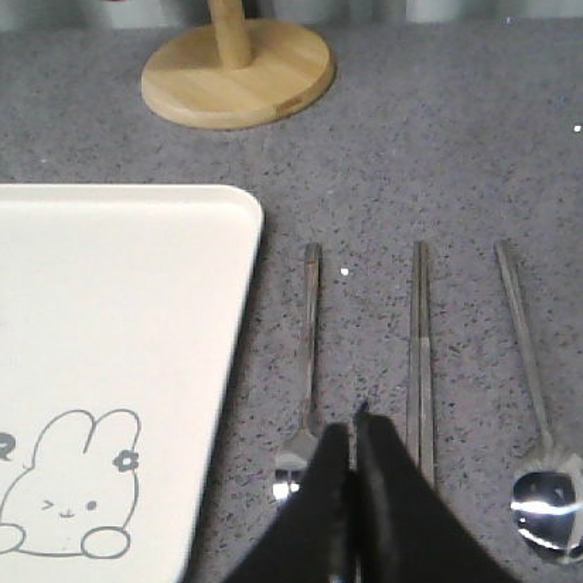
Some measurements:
**How far is the tray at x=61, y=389 from where the fingertips are?
Options: 10 centimetres | 28 centimetres | 17 centimetres | 45 centimetres**
28 centimetres

**how far to the fork handle at x=313, y=249 from the fingertips
Options: 29 centimetres | 49 centimetres**
29 centimetres

**Looking down the gripper's axis, how far ahead of the tips is the spoon at x=555, y=503?
Options: 7 centimetres | 32 centimetres | 14 centimetres**
14 centimetres

**What's the gripper-frame vertical offset between the gripper's line and the spoon at x=555, y=503?
Options: up by 12 centimetres | down by 12 centimetres**
down by 12 centimetres

**How far left or right of the fingertips is the spoon at x=555, y=503?
Options: right by 8 centimetres | left by 8 centimetres**
right by 8 centimetres

